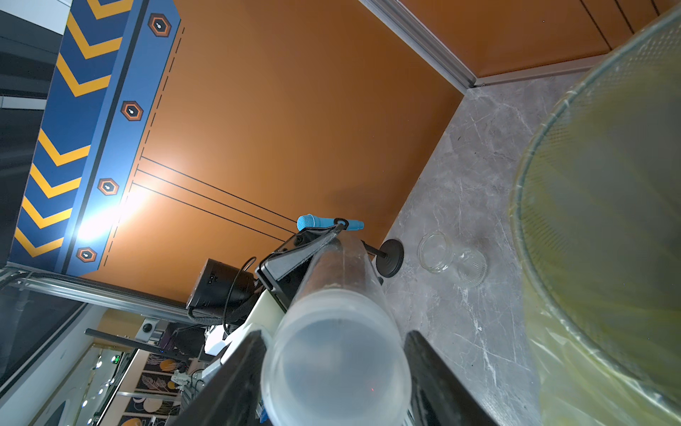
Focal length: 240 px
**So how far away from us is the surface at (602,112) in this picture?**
20.6 centimeters

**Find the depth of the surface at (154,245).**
68.7 centimeters

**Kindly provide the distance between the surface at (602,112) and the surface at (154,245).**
90.8 centimeters

